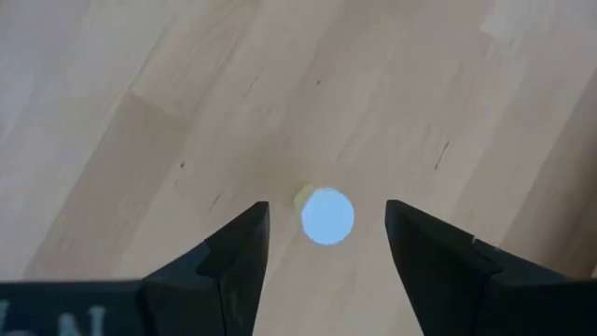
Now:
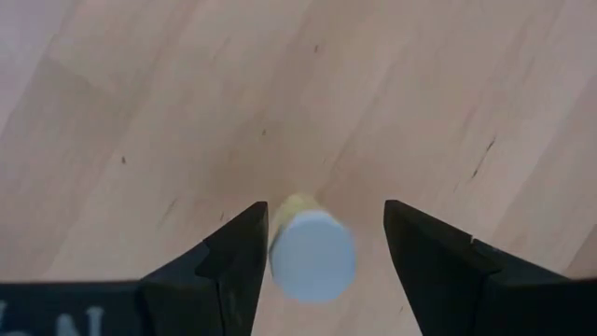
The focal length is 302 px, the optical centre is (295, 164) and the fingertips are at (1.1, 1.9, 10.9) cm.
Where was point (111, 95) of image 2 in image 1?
[175, 118]
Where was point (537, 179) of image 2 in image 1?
[481, 170]
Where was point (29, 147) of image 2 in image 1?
[115, 158]
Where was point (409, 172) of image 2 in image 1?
[390, 166]
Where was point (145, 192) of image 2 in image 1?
[197, 189]
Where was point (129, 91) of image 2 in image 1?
[188, 115]
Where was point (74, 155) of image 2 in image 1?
[146, 163]
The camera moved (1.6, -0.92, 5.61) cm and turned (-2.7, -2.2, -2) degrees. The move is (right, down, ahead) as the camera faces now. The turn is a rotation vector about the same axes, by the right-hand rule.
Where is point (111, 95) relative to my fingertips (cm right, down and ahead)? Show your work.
In image 1: (175, 118)
Lens distortion: small
Without the rotation = (175, 118) rotated by (2.7, 2.2, 2) degrees = (189, 100)
Disparity in x = 189 − 111 = 78 px
Pixels from centre = 189 − 295 = -106 px
Depth = (focal length × move right − pixels from centre × move ahead) ÷ disparity = (302 × 1.6 − (-106) × 5.61) ÷ 78 = (483.2 − (-594.66)) ÷ 78 = 1077.86 ÷ 78 = 13.8 cm
Right of the camera = (x − centre x) × depth ÷ focal length = (111 − 295) × 13.8 ÷ 302 = -8.4 cm
Down from the camera = (y − centre y) × depth ÷ focal length = (95 − 164) × 13.8 ÷ 302 = -3.2 cm
Offset = (right, down, depth) − fingertips = (-8.4, -3.2, 13.8) − (1.1, 1.9, 10.9) = (-9.5, -5.1, 2.9) cm
Between the fingers? no
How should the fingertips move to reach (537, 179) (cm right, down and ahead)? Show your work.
In image 1: (481, 170)
Lens distortion: small
Without the rotation = (481, 170) rotated by (2.7, 2.2, 2) degrees = (497, 163)
Disparity in x = 497 − 537 = -40 px
Pixels from centre = 497 − 295 = 202 px
Depth = (focal length × move right − pixels from centre × move ahead) ÷ disparity = (302 × 1.6 − 202 × 5.61) ÷ (-40) = (483.2 − 1133.22) ÷ (-40) = -650.02 ÷ (-40) = 16.3 cm
Right of the camera ≈ 13.3 cm
Down from the camera ≈ 0.8 cm
Offset = (right, down, depth) − fingertips = (13.3, 0.8, 16.3) − (1.1, 1.9, 10.9) = (12.2, -1.1, 5.4) cm
Between the fingers? no
